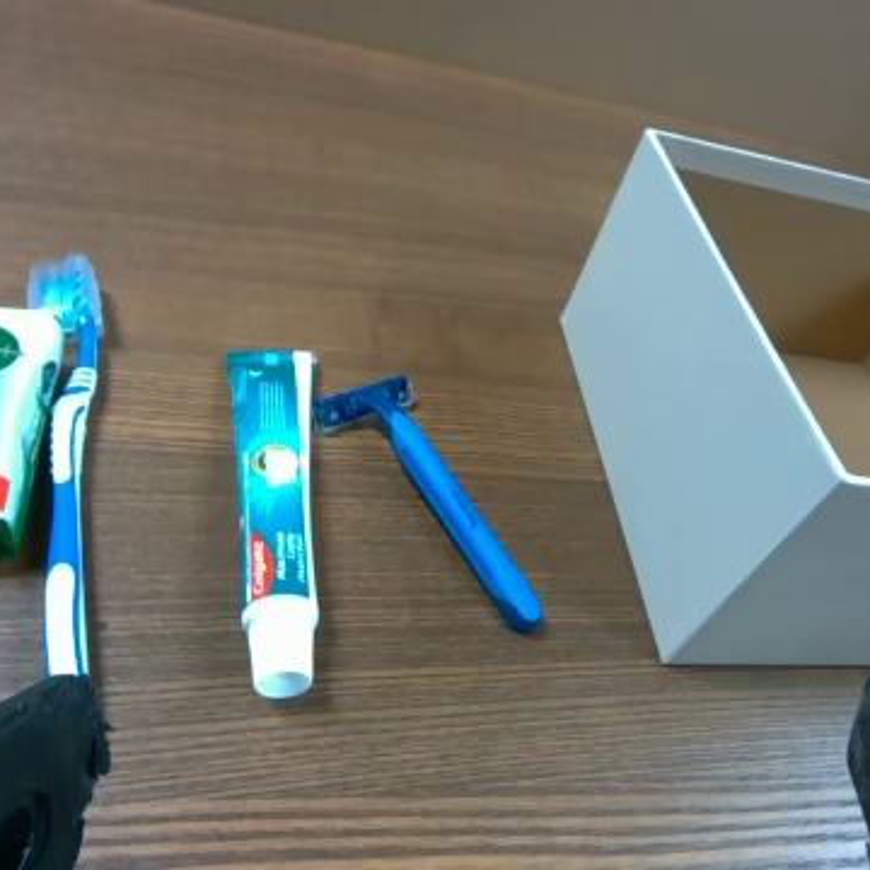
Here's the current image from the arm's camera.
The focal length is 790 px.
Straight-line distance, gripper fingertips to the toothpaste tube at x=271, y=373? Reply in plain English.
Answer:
The toothpaste tube at x=271, y=373 sits 21.7cm from the gripper's fingertips.
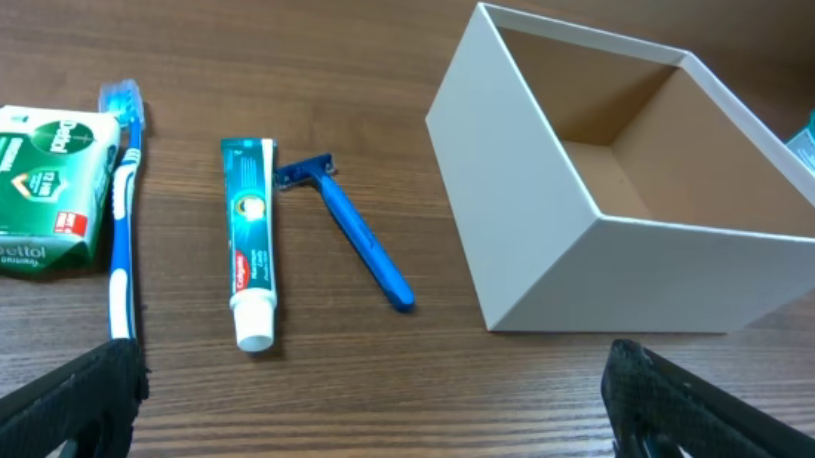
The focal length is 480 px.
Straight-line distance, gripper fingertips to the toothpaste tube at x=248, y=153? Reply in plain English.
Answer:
The toothpaste tube at x=248, y=153 sits 21.6cm from the gripper's fingertips.
